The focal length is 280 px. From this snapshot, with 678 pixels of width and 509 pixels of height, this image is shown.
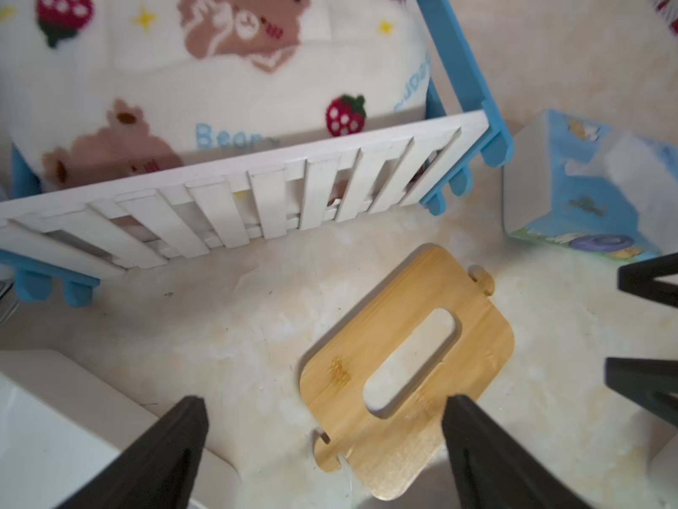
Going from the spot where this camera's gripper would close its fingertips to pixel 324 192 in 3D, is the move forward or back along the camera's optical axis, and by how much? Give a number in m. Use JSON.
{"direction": "forward", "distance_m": 0.092}

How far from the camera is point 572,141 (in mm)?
250

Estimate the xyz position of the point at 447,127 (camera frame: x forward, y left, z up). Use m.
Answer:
(0.169, -0.062, 0.069)

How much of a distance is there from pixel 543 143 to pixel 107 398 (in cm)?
37.5

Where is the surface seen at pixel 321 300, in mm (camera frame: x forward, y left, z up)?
(237, 15, -36)

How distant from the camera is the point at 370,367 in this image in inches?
9.03

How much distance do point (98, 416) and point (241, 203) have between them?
139 mm

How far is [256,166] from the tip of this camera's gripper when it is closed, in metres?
0.110

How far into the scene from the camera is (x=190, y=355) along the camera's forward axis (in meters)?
0.207

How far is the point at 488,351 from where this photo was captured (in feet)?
0.821

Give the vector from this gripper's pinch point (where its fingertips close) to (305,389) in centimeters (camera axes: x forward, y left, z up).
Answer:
(11.9, 2.0, -4.5)

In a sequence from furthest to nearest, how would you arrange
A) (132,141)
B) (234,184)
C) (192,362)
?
(192,362) > (132,141) > (234,184)

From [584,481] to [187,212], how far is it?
355 millimetres

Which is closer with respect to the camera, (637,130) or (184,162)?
(184,162)

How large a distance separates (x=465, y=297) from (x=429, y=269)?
0.039 m

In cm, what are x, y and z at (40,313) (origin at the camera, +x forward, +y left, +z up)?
(19.3, 21.6, -4.0)

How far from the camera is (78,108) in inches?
6.36

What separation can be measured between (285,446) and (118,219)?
178 millimetres

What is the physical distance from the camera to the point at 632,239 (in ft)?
0.803

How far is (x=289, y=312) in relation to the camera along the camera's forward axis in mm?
230

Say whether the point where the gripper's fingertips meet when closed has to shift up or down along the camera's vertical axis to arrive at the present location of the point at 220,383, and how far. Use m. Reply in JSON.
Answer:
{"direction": "down", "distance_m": 0.040}

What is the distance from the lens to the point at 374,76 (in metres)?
0.201

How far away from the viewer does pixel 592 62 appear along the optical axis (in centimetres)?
37.7

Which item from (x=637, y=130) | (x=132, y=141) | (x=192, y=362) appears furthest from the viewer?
(x=637, y=130)

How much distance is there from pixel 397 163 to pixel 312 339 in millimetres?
139

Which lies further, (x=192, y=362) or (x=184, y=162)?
(x=192, y=362)
